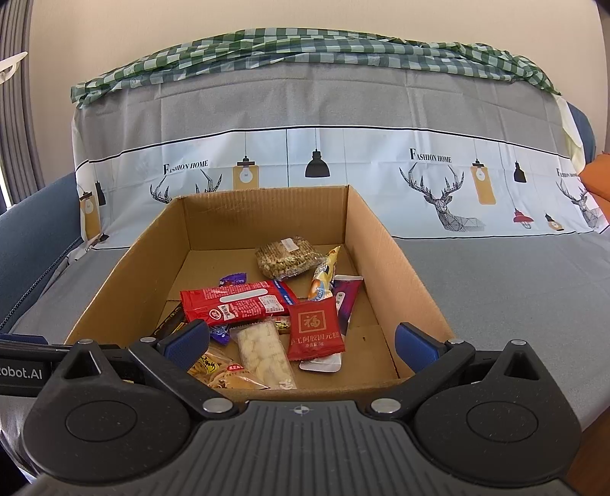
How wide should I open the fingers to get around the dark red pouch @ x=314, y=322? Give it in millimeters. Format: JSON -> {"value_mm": 50}
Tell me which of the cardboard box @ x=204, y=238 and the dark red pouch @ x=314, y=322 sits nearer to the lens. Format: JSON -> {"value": "dark red pouch"}
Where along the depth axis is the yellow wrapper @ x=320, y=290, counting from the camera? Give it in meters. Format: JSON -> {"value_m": 0.338}
